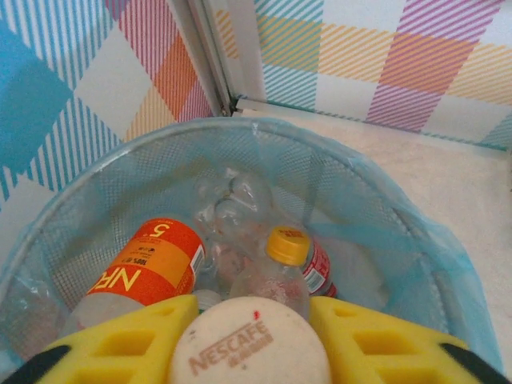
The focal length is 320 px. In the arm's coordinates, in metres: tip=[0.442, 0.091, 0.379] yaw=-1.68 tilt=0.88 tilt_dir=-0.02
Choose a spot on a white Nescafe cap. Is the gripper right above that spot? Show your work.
White Nescafe cap: at (250, 348)
Going straight down, the gripper lands at: (254, 311)
Error right in the picture ≈ 0.002 m
Error up in the picture ≈ -0.009 m
Picture right, in the arm's axes = (cos(yaw), sin(yaw)) = (cos(-1.68), sin(-1.68)) = (-0.109, -0.994)
Picture up, in the arm's axes = (-sin(yaw), cos(yaw)) = (0.994, -0.109)
Move = error right · picture right + error up · picture up = 0.002 · (-0.109, -0.994) + (-0.009) · (0.994, -0.109) = (-0.009, -0.001) m
Target = tip + move = (0.442, 0.091) + (-0.009, -0.001) = (0.433, 0.090) m
Length of the move = √((-0.009)² + (-0.001)²) = 0.009 m
Lined up (within 0.02 m)? 0.009 < 0.02, so yes
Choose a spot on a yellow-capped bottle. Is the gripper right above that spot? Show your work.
Yellow-capped bottle: at (286, 246)
Going straight down, the gripper lands at: (254, 311)
Error right in the picture ≈ 0.011 m
Error up in the picture ≈ 0.049 m
Picture right, in the arm's axes = (cos(yaw), sin(yaw)) = (cos(-1.68), sin(-1.68)) = (-0.109, -0.994)
Picture up, in the arm's axes = (-sin(yaw), cos(yaw)) = (0.994, -0.109)
Move = error right · picture right + error up · picture up = 0.011 · (-0.109, -0.994) + 0.049 · (0.994, -0.109) = (0.048, -0.016) m
Target = tip + move = (0.442, 0.091) + (0.048, -0.016) = (0.490, 0.075) m
Length of the move = √(0.048² + (-0.016)²) = 0.051 m
Lined up (within 0.02 m)? 0.051 ≥ 0.02, so no
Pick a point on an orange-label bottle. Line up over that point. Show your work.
Orange-label bottle: at (148, 264)
Going straight down, the gripper lands at: (254, 311)
Error right in the picture ≈ -0.076 m
Error up in the picture ≈ 0.034 m
Picture right, in the arm's axes = (cos(yaw), sin(yaw)) = (cos(-1.68), sin(-1.68)) = (-0.109, -0.994)
Picture up, in the arm's axes = (-sin(yaw), cos(yaw)) = (0.994, -0.109)
Move = error right · picture right + error up · picture up = -0.076 · (-0.109, -0.994) + 0.034 · (0.994, -0.109) = (0.042, 0.072) m
Target = tip + move = (0.442, 0.091) + (0.042, 0.072) = (0.484, 0.163) m
Length of the move = √(0.042² + 0.072²) = 0.083 m
Already lined up (within 0.02 m)? 0.083 ≥ 0.02, so no
